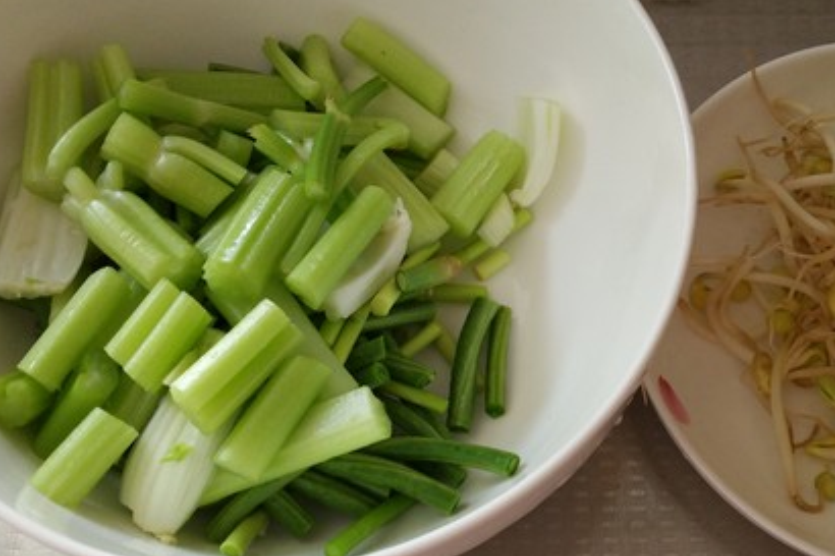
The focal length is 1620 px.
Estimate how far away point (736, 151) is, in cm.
51.8
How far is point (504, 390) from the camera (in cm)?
45.3
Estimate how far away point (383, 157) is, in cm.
45.9
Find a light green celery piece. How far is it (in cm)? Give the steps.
Pixel: (316, 440)
Edge pixels: (200, 502), (383, 406)
Size in pixels = √((383 − 200)² + (502 − 406)²) = 207 px
Real size ≈ 5.3 cm
Depth = focal length × real size ÷ size in pixels = 1620 × 5.3 ÷ 207 = 41.5 cm
